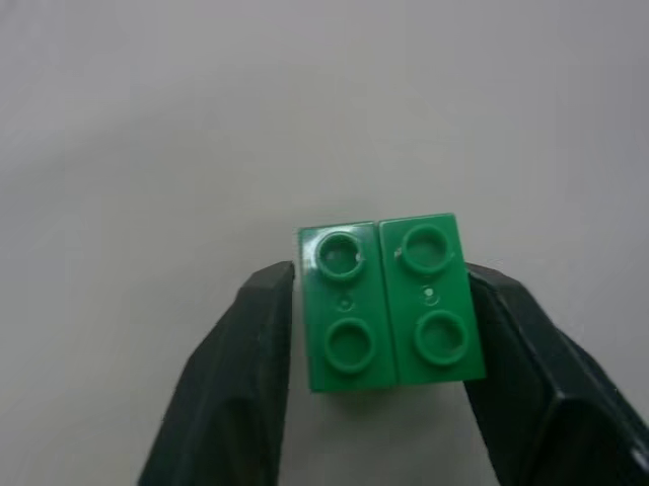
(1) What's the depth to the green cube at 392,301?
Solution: approximately 0.079 m
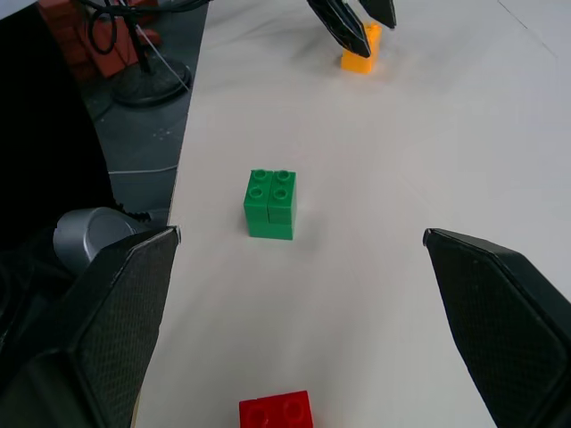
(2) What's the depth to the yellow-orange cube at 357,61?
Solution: approximately 0.341 m
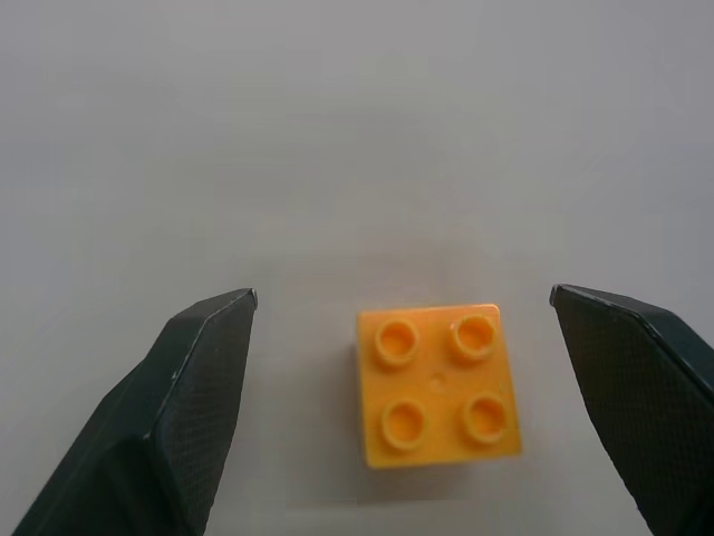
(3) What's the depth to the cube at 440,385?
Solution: approximately 0.090 m
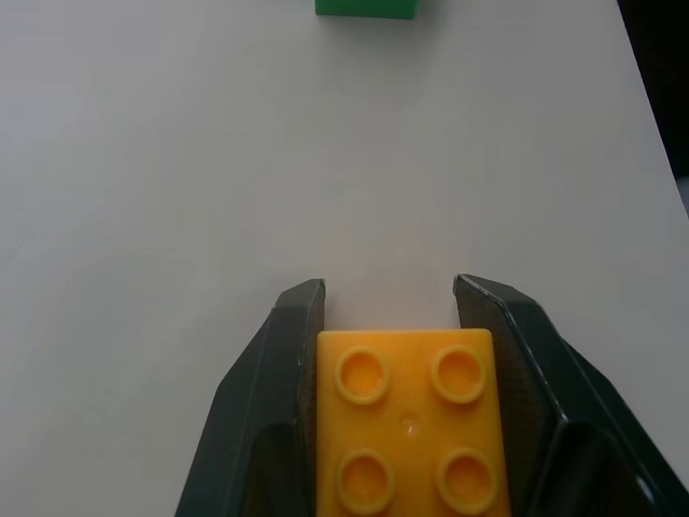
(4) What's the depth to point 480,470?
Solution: approximately 0.067 m
